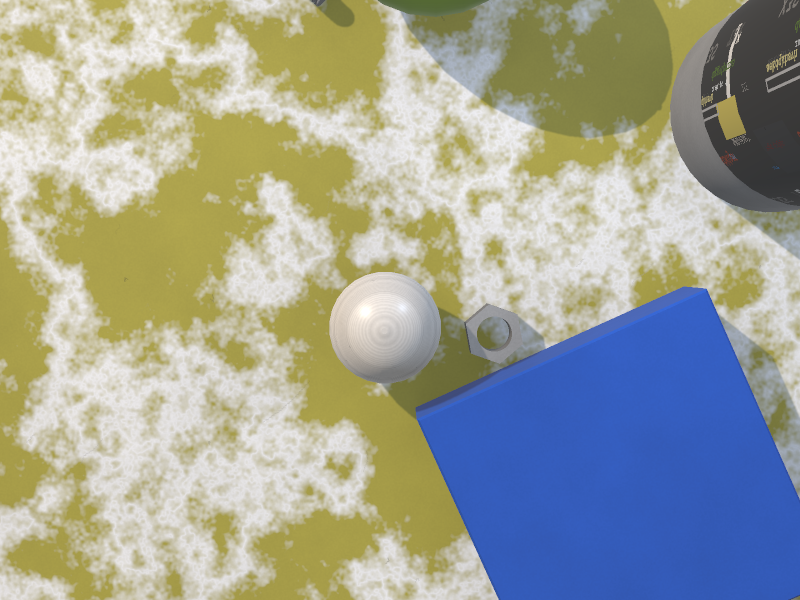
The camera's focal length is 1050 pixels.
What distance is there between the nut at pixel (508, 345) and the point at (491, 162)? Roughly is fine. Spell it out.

Sixty-nine millimetres.

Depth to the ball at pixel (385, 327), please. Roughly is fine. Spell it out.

Three hundred fifty-four millimetres.

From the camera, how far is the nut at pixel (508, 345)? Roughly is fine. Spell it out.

Three hundred eighty-four millimetres.

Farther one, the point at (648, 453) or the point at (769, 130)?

The point at (648, 453).

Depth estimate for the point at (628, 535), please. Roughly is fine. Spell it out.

Three hundred sixty-six millimetres.

